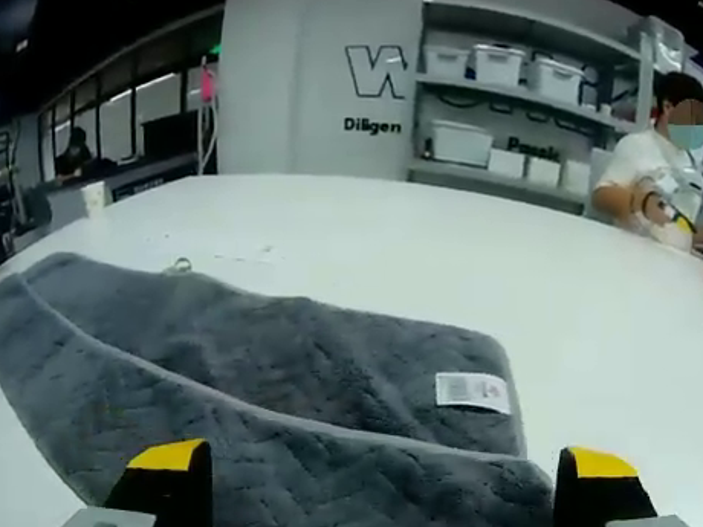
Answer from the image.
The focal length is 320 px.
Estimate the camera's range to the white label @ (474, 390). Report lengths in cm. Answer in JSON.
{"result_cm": 18.5}

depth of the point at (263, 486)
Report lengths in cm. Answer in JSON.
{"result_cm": 11.9}

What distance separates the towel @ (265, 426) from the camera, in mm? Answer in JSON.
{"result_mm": 155}

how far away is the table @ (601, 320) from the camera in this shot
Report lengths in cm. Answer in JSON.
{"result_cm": 27.3}

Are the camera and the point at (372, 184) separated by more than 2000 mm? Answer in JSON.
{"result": false}

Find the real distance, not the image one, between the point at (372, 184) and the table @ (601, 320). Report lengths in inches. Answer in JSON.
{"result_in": 26.9}

